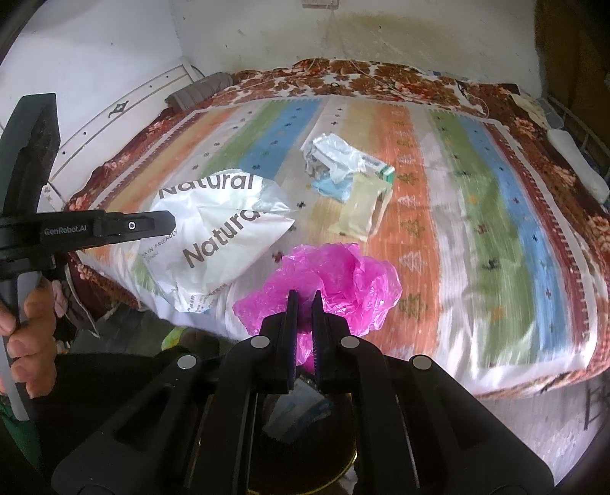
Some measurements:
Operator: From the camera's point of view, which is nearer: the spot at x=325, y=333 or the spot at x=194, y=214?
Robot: The spot at x=325, y=333
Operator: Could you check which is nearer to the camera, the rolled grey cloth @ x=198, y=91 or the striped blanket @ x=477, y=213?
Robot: The striped blanket
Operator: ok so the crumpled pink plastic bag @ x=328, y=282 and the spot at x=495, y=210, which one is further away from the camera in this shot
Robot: The spot at x=495, y=210
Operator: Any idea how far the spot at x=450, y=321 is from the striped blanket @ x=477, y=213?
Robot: About 232 millimeters
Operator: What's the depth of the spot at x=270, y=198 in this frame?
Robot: About 194 millimeters
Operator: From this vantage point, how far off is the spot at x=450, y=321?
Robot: About 254 millimeters
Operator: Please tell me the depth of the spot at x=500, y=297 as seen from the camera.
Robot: About 249 millimeters
